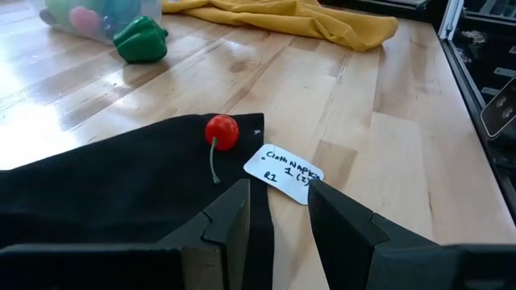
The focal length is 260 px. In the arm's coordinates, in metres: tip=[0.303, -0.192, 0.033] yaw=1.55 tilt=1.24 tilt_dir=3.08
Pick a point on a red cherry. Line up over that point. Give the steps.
Red cherry: at (222, 131)
Where the gripper would land: (272, 242)
Gap right in the image ~ -0.034 m
Gap up in the image ~ 0.076 m
Image right, in the arm's axes = (cos(yaw), sin(yaw)) = (cos(1.55), sin(1.55)) = (0.021, 1.000)
Image up, in the arm's axes = (-sin(yaw), cos(yaw)) = (-1.000, 0.021)
Move = gap right * image right + gap up * image up = -0.034 * (0.021, 1.000) + 0.076 * (-1.000, 0.021) = (-0.077, -0.032) m
Target = tip + move = (0.303, -0.192) + (-0.077, -0.032) = (0.226, -0.224) m
Distance to move = sqrt((-0.077)**2 + (-0.032)**2) = 0.083 m
Lined up before the move (within 0.02 m)? 0.083 >= 0.02, so no
